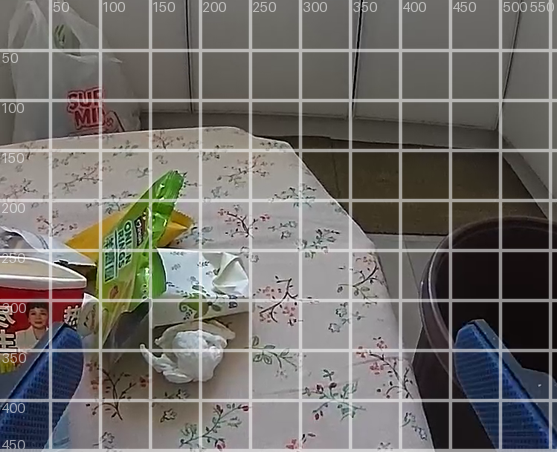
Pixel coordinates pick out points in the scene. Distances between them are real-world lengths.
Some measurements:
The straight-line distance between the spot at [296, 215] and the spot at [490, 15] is 0.826 m.
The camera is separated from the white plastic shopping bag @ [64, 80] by 0.853 m.
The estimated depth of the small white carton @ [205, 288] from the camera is 0.348 m.
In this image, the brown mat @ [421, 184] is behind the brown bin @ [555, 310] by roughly 0.585 m.
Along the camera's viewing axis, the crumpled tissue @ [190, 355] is 0.290 m out.
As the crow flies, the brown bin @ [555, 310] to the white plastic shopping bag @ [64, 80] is 0.950 m.
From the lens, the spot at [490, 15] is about 0.928 m away.
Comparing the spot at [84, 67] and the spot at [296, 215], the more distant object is the spot at [84, 67].
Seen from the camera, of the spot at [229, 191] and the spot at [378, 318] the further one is the spot at [229, 191].
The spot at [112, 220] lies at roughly 0.412 m from the camera.
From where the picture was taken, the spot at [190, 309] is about 0.317 m away.
